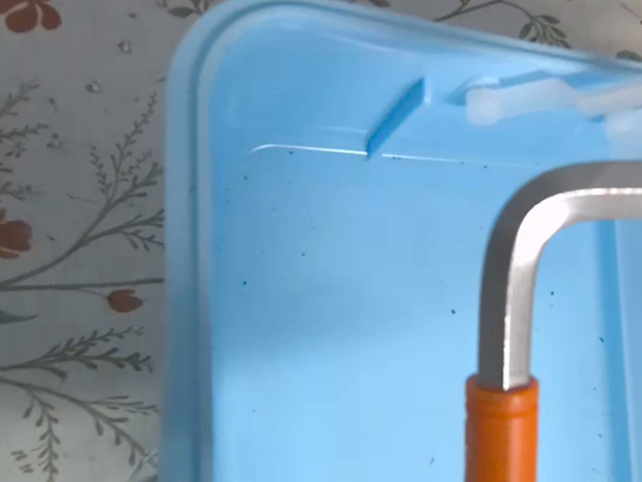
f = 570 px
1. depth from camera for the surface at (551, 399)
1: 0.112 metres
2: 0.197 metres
2: 0.197 metres
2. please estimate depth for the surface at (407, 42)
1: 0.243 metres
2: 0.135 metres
2: 0.135 metres
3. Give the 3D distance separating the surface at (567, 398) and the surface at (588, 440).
0.018 metres.
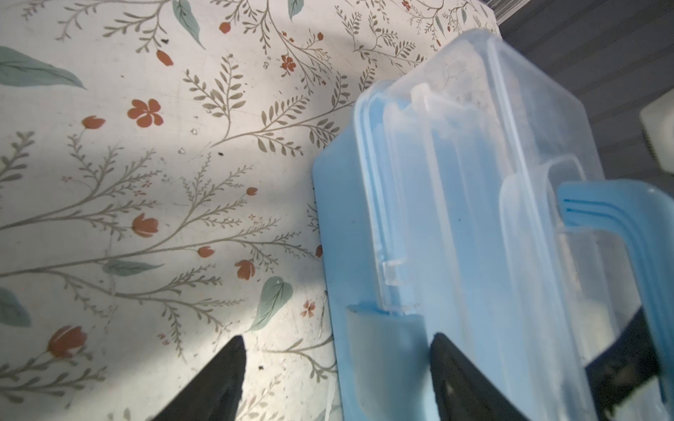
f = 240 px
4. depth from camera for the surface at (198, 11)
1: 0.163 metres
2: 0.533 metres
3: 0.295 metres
1: 0.163 metres
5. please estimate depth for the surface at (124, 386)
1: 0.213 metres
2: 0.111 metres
2: 0.111 metres
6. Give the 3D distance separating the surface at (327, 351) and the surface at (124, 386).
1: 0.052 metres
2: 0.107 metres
2: 0.107 metres
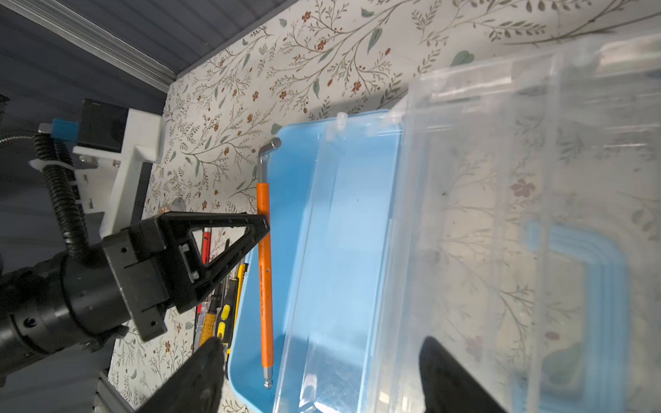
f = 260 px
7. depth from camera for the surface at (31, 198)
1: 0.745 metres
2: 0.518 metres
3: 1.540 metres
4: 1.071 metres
2: 0.518 metres
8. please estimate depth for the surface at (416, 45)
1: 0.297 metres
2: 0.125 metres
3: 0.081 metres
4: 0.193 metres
1: 0.297 metres
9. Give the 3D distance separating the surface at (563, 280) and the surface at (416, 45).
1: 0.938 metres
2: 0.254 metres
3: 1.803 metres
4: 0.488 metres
2: 0.254 metres
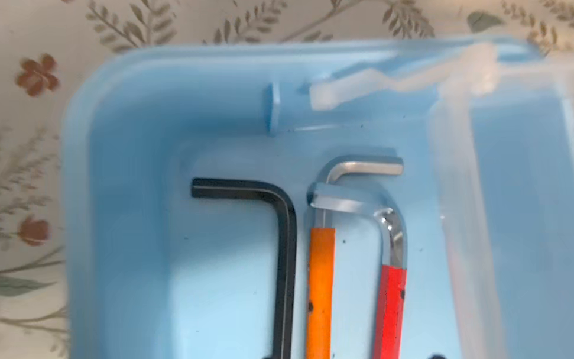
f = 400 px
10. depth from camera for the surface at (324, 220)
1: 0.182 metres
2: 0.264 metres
1: 0.182 metres
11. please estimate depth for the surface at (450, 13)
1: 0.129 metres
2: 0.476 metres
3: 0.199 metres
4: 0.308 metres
3: 0.199 metres
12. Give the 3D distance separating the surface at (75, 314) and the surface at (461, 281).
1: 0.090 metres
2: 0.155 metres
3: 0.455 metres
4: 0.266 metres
2: 0.155 metres
